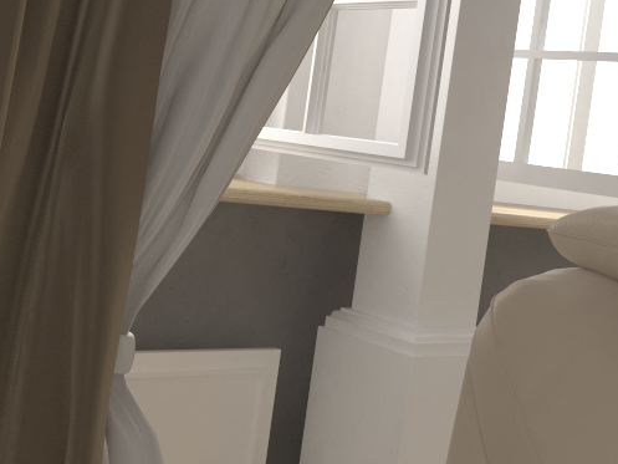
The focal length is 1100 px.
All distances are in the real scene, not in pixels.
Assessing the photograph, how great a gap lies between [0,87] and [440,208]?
4.34 ft

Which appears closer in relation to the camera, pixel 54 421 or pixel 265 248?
pixel 54 421

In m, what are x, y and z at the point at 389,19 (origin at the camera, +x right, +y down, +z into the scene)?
(0.20, -0.53, 2.71)

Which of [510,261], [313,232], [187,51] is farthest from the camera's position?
[510,261]

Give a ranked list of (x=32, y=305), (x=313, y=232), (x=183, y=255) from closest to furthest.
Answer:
(x=32, y=305)
(x=183, y=255)
(x=313, y=232)

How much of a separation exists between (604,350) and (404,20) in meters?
1.37

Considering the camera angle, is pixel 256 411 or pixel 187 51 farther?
pixel 256 411

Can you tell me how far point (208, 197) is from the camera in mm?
1521

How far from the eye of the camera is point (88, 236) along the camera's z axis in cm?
135

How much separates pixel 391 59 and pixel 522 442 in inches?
54.6

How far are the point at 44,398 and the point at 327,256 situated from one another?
1.39 metres

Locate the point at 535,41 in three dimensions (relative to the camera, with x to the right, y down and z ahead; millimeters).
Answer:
(559, -471, 2717)

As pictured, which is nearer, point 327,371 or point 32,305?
point 32,305

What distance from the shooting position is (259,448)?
2495 millimetres

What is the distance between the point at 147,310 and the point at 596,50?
1830 millimetres

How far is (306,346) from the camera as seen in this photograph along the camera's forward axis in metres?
2.69

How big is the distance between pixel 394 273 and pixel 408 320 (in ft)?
0.36

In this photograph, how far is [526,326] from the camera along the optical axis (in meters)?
1.30

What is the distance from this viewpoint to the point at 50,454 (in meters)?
1.38

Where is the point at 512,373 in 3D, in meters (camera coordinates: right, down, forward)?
(0.23, 0.16, 1.28)

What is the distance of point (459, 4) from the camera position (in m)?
2.34

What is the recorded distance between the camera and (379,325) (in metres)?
2.44

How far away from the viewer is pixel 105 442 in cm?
147
